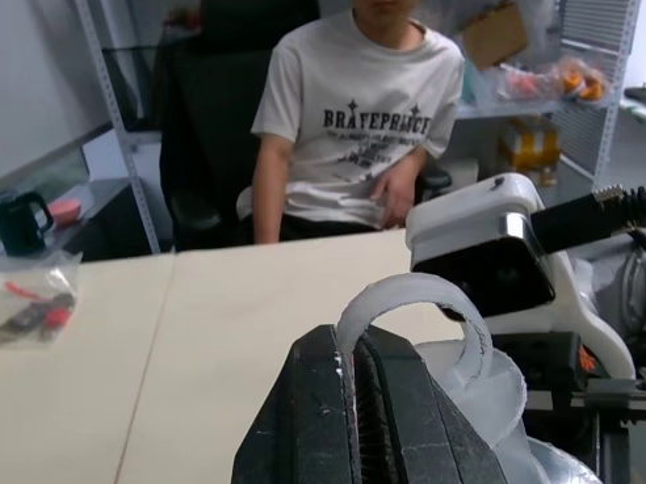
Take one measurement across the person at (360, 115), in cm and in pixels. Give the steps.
Physical span ≈ 45.6 cm
Edge pixels: (256, 115), (456, 115)
Apparent span = 456 - 256 = 200 px
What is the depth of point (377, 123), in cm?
108.5
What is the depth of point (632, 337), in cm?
25.4
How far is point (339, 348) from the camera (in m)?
0.08
